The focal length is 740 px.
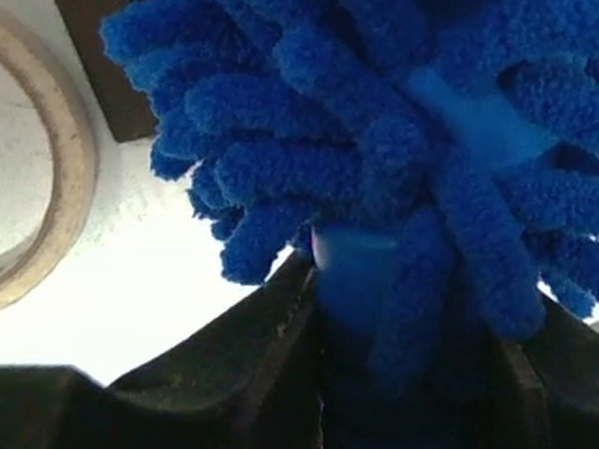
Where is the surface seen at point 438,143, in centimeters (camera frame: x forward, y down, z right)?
(9.5, -1.1, 1.8)

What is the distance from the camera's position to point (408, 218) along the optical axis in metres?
0.100

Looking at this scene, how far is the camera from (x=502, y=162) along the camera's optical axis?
0.096 meters

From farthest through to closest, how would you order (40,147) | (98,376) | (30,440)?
(98,376)
(40,147)
(30,440)

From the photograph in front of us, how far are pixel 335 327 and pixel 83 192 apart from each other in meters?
0.115

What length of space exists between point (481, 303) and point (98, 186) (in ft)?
0.457

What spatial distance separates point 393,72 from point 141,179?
130mm

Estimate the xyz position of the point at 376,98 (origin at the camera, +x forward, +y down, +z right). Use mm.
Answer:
(94, -16, 10)

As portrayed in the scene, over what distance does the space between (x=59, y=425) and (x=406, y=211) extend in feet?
0.227

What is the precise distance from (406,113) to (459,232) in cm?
1.7

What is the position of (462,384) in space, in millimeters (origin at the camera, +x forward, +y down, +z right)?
(104, 22, 23)

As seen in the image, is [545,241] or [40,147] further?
[40,147]

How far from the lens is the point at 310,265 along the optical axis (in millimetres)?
122

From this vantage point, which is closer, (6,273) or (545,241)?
(545,241)

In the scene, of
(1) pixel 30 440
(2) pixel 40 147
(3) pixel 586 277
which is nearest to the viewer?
(1) pixel 30 440

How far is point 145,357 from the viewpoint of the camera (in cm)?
22.8

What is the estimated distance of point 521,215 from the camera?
0.096 metres

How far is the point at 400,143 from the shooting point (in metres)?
0.094

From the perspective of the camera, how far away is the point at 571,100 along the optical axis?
3.58 inches

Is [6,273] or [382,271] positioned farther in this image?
[6,273]

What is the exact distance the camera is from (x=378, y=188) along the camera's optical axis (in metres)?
0.098

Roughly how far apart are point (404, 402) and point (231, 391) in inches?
1.57

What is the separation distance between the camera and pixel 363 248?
102mm
